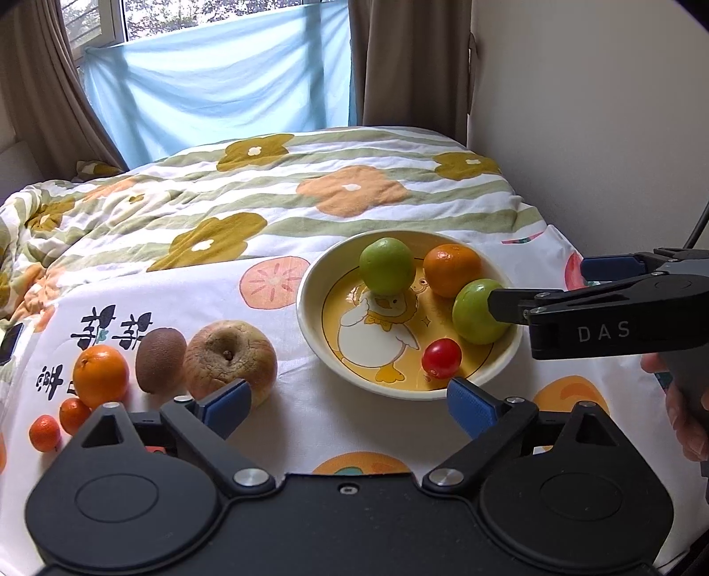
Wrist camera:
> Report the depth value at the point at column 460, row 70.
Approximately 106 cm.
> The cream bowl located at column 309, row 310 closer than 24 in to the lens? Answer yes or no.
Yes.
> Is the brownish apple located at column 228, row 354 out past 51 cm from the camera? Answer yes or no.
No.
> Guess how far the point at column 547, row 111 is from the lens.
The point at column 547, row 111 sits about 75 cm away.
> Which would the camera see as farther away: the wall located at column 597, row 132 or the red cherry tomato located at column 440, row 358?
It's the wall.
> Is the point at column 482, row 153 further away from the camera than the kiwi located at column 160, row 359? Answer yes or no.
Yes.
